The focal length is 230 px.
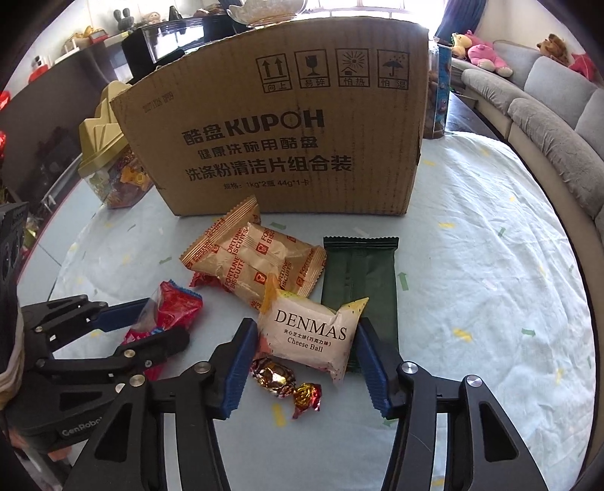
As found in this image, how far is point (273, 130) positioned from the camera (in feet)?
0.427

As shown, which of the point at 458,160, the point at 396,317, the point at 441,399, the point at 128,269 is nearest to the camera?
the point at 441,399

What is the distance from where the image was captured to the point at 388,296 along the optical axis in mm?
135

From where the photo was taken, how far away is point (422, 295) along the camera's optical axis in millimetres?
140

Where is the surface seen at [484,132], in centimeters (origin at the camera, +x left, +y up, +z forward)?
(-32.3, 23.1, 27.8)

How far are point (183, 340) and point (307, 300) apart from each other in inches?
3.57

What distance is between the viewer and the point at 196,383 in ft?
0.215

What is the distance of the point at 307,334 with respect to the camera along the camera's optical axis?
0.105m

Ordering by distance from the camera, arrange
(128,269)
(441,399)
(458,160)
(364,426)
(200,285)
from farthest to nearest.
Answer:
1. (458,160)
2. (128,269)
3. (200,285)
4. (364,426)
5. (441,399)

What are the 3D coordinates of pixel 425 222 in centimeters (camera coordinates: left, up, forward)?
(-10.0, 3.1, 17.4)

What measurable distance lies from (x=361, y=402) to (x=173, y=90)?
0.733 feet

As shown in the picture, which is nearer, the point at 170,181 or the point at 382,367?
the point at 382,367

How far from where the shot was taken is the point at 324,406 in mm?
111

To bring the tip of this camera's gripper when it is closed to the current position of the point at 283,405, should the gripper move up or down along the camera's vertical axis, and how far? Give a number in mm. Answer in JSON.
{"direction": "down", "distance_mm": 47}

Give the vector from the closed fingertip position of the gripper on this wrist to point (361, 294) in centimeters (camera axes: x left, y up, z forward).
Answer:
(-3.4, 1.6, 1.0)

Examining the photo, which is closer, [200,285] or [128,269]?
[200,285]

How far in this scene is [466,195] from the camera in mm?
186

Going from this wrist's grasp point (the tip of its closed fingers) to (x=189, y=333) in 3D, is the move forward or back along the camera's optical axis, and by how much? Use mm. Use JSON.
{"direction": "forward", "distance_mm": 19}

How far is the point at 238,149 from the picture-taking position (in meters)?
0.145

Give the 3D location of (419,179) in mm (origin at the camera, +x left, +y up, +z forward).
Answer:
(-116, 81, 205)

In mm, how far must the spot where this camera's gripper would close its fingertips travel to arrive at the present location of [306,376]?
31

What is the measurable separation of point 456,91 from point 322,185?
175.7cm

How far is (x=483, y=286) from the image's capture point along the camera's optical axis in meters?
0.134

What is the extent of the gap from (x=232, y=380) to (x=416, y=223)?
0.172m

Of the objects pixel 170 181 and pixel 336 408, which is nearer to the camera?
pixel 336 408

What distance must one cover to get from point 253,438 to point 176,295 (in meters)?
0.109

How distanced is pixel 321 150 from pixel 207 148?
0.273 feet
